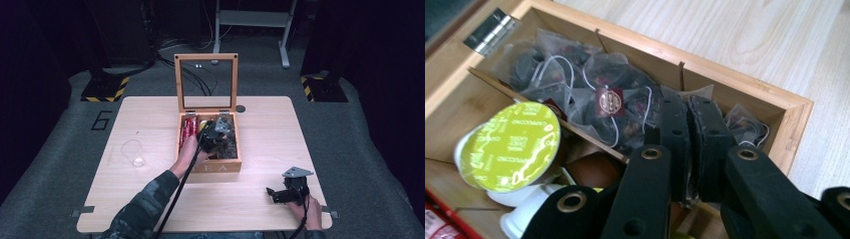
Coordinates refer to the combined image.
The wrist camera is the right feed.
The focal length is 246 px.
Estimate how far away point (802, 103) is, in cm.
13.9
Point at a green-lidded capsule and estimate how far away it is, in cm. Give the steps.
Location: (510, 144)
Opposite edges: (467, 182), (555, 118)
Size in the image = sqrt((555 - 467)^2 + (182 - 118)^2) = 109 px
Real size: about 5.8 cm
Distance = focal length * real size / size in the image = 246 * 5.8 / 109 = 13.1 cm
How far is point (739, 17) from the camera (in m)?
0.268
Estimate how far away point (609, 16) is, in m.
0.292
